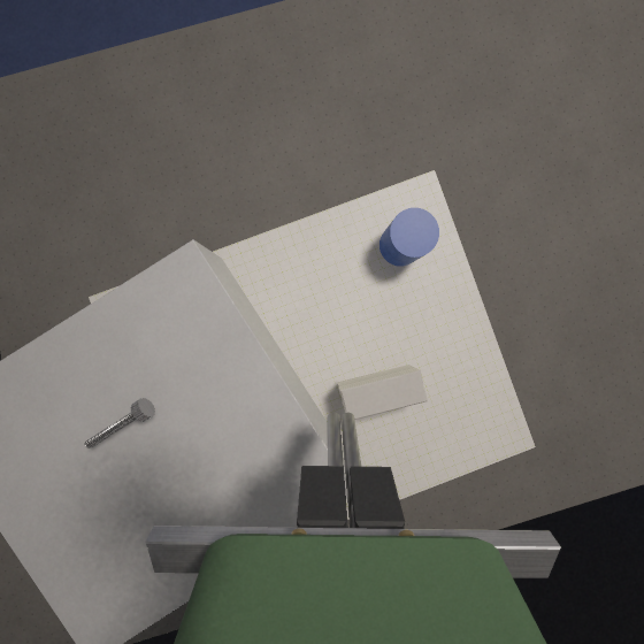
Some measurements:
Give the 3D distance separating the box @ (159, 466) and the bolt @ (138, 412). -> ~4.4 cm.
Give the 3D distance separating the point at (117, 239) and the block @ (382, 391). -> ~26.6 cm.
Give the 3D distance separating the cylinder @ (409, 237) and the point at (442, 50). -> ~19.1 cm.
Give the 3D distance separating the point at (544, 274) and the point at (27, 530). -> ~45.2 cm.
